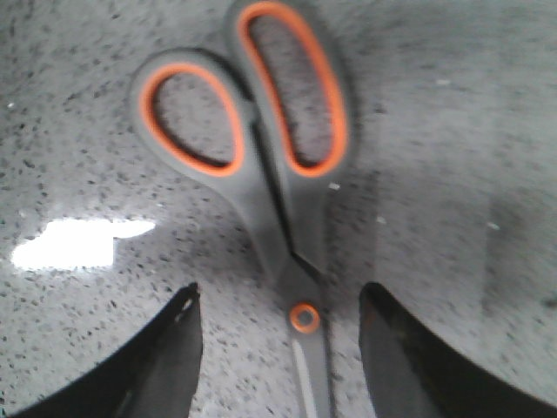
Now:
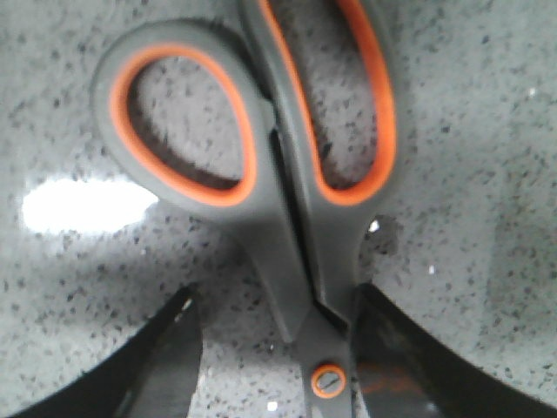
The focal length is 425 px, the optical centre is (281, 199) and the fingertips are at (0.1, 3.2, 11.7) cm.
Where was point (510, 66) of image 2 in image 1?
[425, 63]
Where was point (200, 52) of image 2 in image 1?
[202, 70]
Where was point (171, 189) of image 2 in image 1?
[182, 163]
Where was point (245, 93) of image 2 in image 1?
[233, 96]
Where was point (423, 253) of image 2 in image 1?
[373, 207]
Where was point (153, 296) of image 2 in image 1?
[167, 241]
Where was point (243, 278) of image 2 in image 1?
[235, 227]
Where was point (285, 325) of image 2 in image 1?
[269, 268]
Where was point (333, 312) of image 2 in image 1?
[307, 261]
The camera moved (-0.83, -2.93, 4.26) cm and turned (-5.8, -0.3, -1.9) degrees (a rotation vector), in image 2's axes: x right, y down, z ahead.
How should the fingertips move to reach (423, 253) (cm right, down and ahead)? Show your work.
In image 1: (373, 207)
Lens distortion: small
With the camera's turn undone = (373, 207) rotated by (5.8, 0.3, 1.9) degrees = (376, 167)
Shift in y = 167 - 253 = -86 px
Pixels from centre = 167 - 199 = -32 px
Depth = (focal length * move down - pixels from centre * move ahead) / shift = (425 * (-2.93) - (-32) * 4.26) / (-86) = (-1245.25 - (-136.32)) / (-86) = -1108.93 / (-86) = 12.9 cm
Right of the camera = (x - centre x) * depth / focal length = (423 - 281) * 12.9 / 425 = 4.3 cm
Down from the camera = (y - centre y) * depth / focal length = (253 - 199) * 12.9 / 425 = 1.6 cm
Offset = (right, down, depth) - fingertips = (4.3, 1.6, 12.9) - (0.1, 3.2, 11.7) = (4.2, -1.6, 1.2) cm
Between the fingers? no
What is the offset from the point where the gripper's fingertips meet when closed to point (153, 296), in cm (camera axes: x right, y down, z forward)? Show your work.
In image 1: (167, 241)
Lens distortion: small
With the camera's turn undone = (167, 241) rotated by (5.8, 0.3, 1.9) degrees = (169, 194)
Shift in y = 194 - 296 = -102 px
Pixels from centre = 194 - 199 = -5 px
Depth = (focal length * move down - pixels from centre * move ahead) / shift = (425 * (-2.93) - (-5) * 4.26) / (-102) = (-1245.25 - (-21.3)) / (-102) = -1223.95 / (-102) = 12.0 cm
Right of the camera = (x - centre x) * depth / focal length = (153 - 281) * 12.0 / 425 = -3.6 cm
Down from the camera = (y - centre y) * depth / focal length = (296 - 199) * 12.0 / 425 = 2.7 cm
Offset = (right, down, depth) - fingertips = (-3.6, 2.7, 12.0) - (0.1, 3.2, 11.7) = (-3.7, -0.5, 0.3) cm
Between the fingers? maybe
